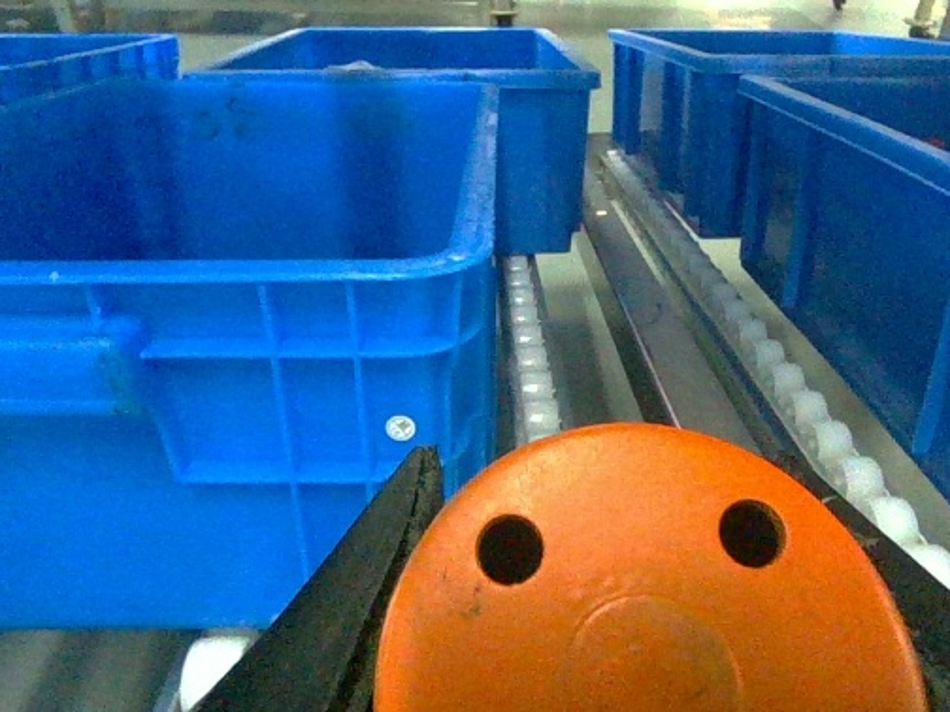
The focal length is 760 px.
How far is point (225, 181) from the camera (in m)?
0.634
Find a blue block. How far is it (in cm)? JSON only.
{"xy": [553, 87], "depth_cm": 63.9}
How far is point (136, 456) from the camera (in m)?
0.257
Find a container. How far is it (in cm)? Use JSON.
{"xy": [200, 294], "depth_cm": 23.0}
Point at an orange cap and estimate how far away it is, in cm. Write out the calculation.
Location: (632, 584)
Edge pixels: (398, 584), (883, 584)
Apparent size = 883 − 398 = 485 px
True size ≈ 4.3 cm
Distance from the camera = focal length × true size / apparent size = 760 × 4.3 / 485 = 6.7 cm
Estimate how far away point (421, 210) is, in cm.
64.0
